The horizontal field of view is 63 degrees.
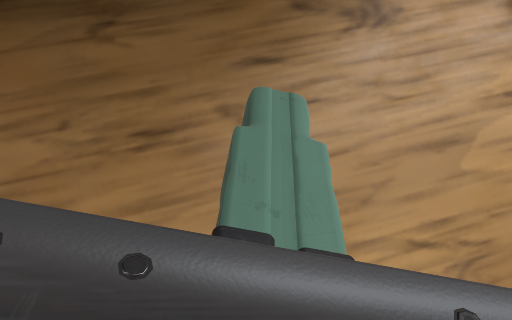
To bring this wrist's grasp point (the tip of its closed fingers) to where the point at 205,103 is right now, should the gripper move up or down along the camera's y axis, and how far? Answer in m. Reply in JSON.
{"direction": "up", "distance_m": 0.021}

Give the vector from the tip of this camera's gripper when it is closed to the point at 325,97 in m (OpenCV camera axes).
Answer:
(0.043, -0.028, 0.145)

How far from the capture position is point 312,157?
0.375 ft

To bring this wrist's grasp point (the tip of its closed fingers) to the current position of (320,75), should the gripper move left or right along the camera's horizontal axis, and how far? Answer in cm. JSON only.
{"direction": "right", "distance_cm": 4.0}

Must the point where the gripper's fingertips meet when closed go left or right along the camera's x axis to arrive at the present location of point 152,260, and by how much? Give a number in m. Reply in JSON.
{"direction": "left", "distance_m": 0.021}

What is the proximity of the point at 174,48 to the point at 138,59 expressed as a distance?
2.5cm

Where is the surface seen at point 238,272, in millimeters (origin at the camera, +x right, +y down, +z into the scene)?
(-3, 17, 62)

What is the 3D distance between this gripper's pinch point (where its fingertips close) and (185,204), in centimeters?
13.3

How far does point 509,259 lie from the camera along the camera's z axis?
0.293 m

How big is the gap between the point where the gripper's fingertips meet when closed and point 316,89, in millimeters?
153

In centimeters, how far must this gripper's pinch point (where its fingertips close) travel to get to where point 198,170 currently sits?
13.0

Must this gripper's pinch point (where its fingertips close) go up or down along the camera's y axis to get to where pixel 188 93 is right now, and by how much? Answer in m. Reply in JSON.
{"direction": "up", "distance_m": 0.028}

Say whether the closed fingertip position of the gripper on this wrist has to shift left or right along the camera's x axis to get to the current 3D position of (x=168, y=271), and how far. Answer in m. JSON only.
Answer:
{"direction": "left", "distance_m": 0.019}

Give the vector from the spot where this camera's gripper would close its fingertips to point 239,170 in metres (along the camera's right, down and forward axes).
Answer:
(-0.010, 0.019, -0.048)

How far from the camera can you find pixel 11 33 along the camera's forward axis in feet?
0.889

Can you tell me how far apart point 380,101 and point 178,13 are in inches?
6.14

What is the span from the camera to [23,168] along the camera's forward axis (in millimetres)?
255

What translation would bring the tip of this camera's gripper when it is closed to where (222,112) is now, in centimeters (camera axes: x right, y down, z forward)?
(-2.9, -1.5, 13.1)

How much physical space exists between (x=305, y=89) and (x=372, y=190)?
8.4 centimetres

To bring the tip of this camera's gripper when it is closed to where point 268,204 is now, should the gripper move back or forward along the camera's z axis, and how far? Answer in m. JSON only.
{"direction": "back", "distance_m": 0.057}
